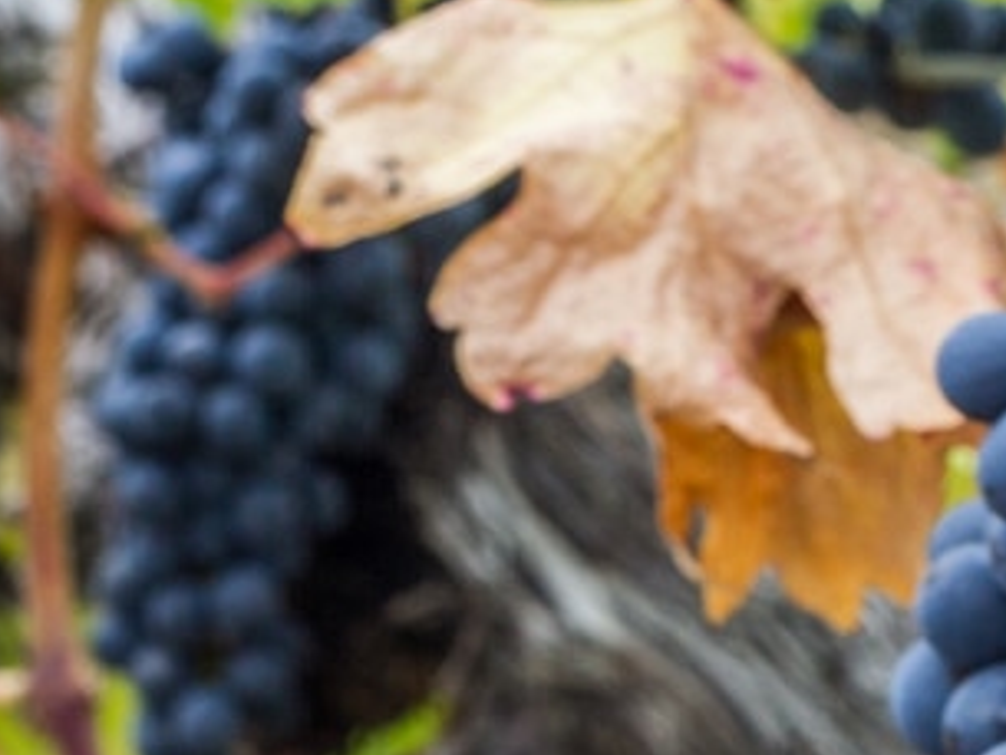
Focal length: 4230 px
Query: What's the camera's distance to the bunch of grapes @ column 239, row 410?
[A] 145.5 cm [B] 517.4 cm [C] 274.4 cm [D] 77.2 cm
Result: [D] 77.2 cm
Query: Estimate depth: the grape leaf @ column 661, row 225.
[A] 76.8 cm [B] 53.1 cm [C] 36.8 cm [D] 25.4 cm
Result: [B] 53.1 cm
